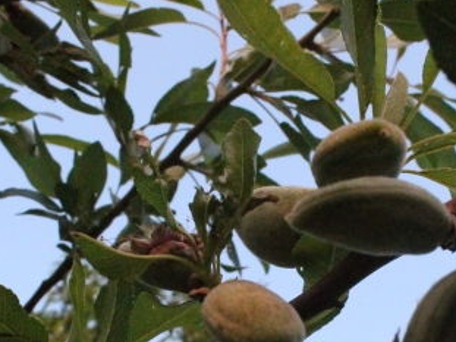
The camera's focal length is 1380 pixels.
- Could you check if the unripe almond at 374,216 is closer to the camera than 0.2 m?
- No.
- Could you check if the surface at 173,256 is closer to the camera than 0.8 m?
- Yes.
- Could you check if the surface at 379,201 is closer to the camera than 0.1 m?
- No.
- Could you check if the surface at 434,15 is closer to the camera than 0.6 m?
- Yes.
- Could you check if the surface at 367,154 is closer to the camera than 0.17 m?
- No.
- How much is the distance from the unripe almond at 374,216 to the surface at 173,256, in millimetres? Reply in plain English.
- The segment joining the unripe almond at 374,216 and the surface at 173,256 has a length of 83 mm.
